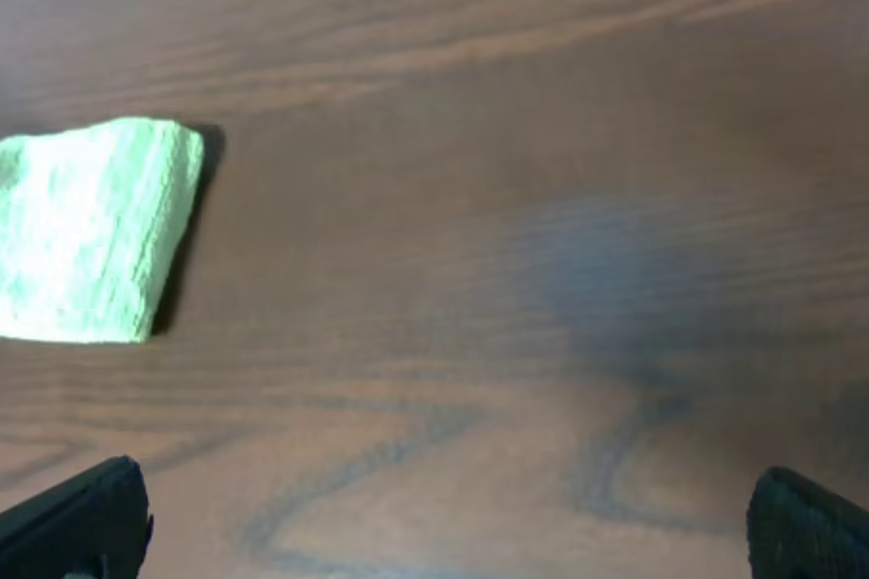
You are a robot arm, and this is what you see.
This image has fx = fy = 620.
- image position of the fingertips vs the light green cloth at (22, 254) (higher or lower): Lower
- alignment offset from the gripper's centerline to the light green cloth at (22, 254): Left by 21 cm, down by 4 cm
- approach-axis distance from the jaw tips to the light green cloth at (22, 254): 21 cm
